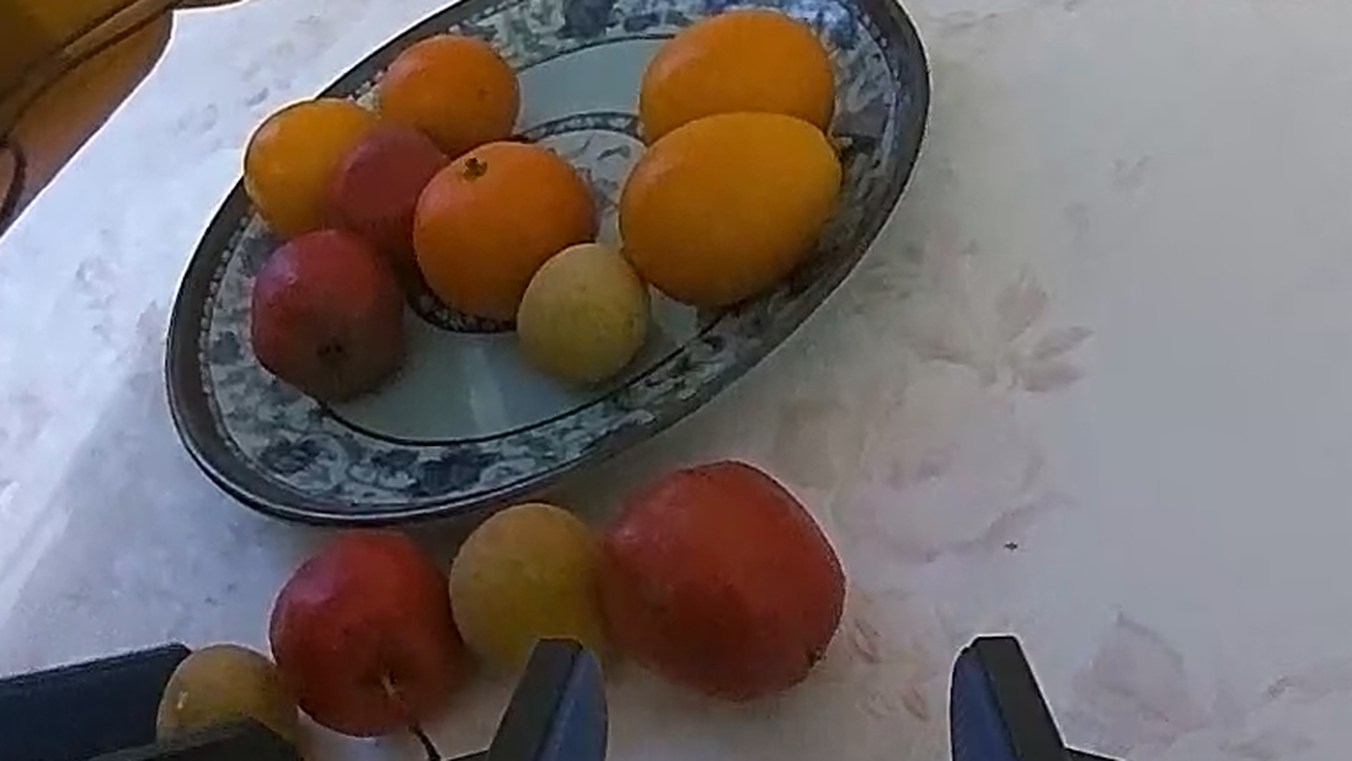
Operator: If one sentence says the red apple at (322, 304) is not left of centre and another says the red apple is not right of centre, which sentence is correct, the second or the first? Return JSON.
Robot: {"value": "the second"}
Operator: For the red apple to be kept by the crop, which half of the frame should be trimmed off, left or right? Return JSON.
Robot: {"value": "right"}
